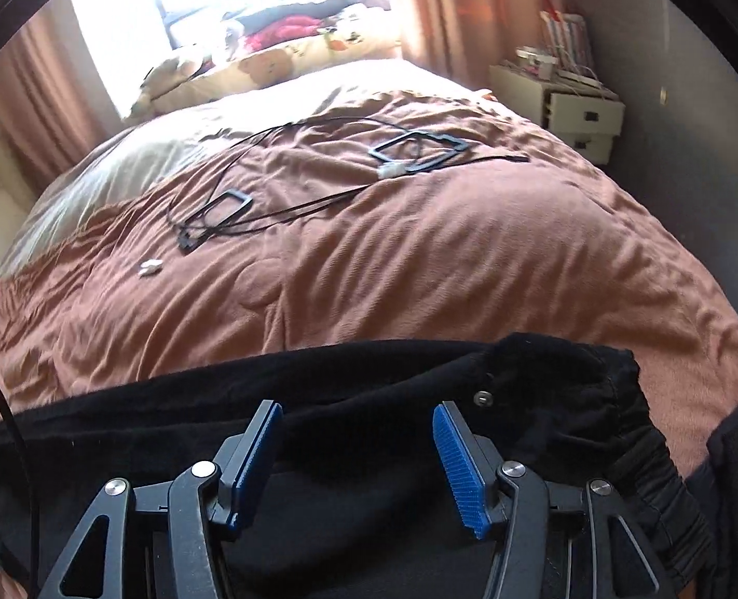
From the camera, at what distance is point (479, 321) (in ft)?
0.760

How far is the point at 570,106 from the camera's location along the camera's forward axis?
0.867 m

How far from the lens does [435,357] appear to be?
0.206 meters

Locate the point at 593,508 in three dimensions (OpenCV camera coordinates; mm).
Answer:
(56, 49, 55)

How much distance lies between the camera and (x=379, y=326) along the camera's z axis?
0.242m

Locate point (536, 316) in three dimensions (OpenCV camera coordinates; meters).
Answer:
(0.125, 0.010, 0.229)

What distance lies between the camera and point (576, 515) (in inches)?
2.32

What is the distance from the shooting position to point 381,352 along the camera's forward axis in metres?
0.210

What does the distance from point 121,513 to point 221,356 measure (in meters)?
0.212

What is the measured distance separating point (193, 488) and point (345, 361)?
15.0 centimetres

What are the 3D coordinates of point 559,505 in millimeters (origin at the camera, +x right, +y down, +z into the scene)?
(49, 50, 63)

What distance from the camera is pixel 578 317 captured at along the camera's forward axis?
8.89 inches

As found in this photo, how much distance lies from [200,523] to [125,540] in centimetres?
2.0

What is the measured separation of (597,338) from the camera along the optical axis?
218mm

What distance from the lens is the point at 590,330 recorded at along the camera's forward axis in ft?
0.729
